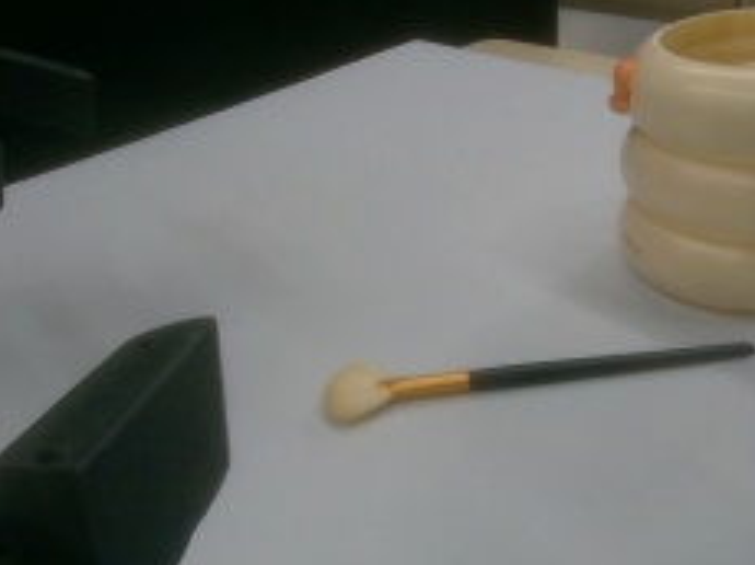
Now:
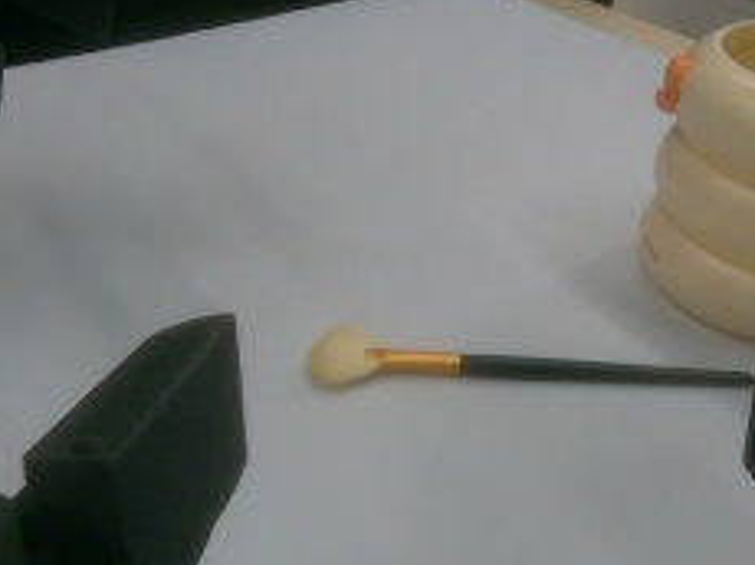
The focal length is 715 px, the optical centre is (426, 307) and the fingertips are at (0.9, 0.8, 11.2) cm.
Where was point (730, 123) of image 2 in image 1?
[681, 110]
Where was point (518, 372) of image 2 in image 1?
[525, 380]
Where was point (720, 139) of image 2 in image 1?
[676, 127]
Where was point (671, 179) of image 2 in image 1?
[638, 175]
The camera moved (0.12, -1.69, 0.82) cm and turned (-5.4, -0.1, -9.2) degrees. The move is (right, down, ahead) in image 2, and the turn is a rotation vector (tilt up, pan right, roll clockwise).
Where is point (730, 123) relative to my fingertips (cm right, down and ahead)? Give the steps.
Match in image 1: (681, 110)
Lens distortion: small
Corrected for the turn = (681, 110) rotated by (5.4, 0.1, 9.2) degrees = (724, 81)
Shift in y = 81 − 123 = -42 px
Pixels from centre = 81 − 307 = -226 px
Depth = (focal length × move down − pixels from centre × move ahead) / shift = (715 × (-1.69) − (-226) × 0.82) / (-42) = (-1208.35 − (-185.32)) / (-42) = -1023.03 / (-42) = 24.4 cm
Right of the camera = (x − centre x) × depth / focal length = (730 − 426) × 24.4 / 715 = 10.4 cm
Down from the camera = (y − centre y) × depth / focal length = (123 − 307) × 24.4 / 715 = -6.3 cm
Offset = (right, down, depth) − fingertips = (10.4, -6.3, 24.4) − (0.9, 0.8, 11.2) = (9.5, -7.1, 13.2) cm
Would closing now pinch that exact spot? no
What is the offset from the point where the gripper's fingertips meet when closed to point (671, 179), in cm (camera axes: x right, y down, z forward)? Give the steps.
Match in image 1: (638, 175)
Lens distortion: small
Corrected for the turn = (638, 175) rotated by (5.4, 0.1, 9.2) degrees = (668, 141)
Shift in y = 141 − 179 = -38 px
Pixels from centre = 141 − 307 = -166 px
Depth = (focal length × move down − pixels from centre × move ahead) / shift = (715 × (-1.69) − (-166) × 0.82) / (-38) = (-1208.35 − (-136.12)) / (-38) = -1072.23 / (-38) = 28.2 cm
Right of the camera = (x − centre x) × depth / focal length = (671 − 426) × 28.2 / 715 = 9.7 cm
Down from the camera = (y − centre y) × depth / focal length = (179 − 307) × 28.2 / 715 = -5.0 cm
Offset = (right, down, depth) − fingertips = (9.7, -5.0, 28.2) − (0.9, 0.8, 11.2) = (8.8, -5.8, 17.0) cm
Would closing now pinch that exact spot? no
